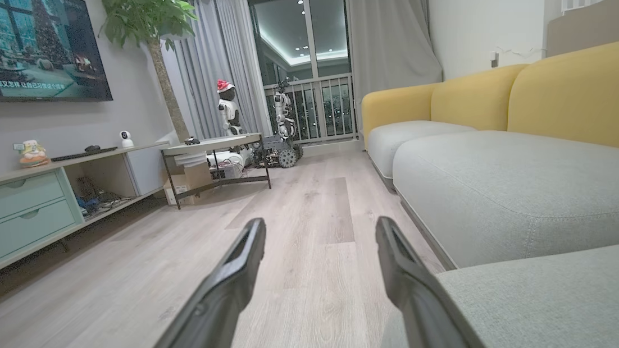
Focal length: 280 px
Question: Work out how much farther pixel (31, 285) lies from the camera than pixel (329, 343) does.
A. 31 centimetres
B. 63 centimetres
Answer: B. 63 centimetres

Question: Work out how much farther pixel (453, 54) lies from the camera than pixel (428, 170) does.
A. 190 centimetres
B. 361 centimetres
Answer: A. 190 centimetres

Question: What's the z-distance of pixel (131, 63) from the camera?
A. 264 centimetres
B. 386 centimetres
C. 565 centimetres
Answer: A. 264 centimetres

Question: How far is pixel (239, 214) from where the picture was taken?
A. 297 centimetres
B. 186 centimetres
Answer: B. 186 centimetres

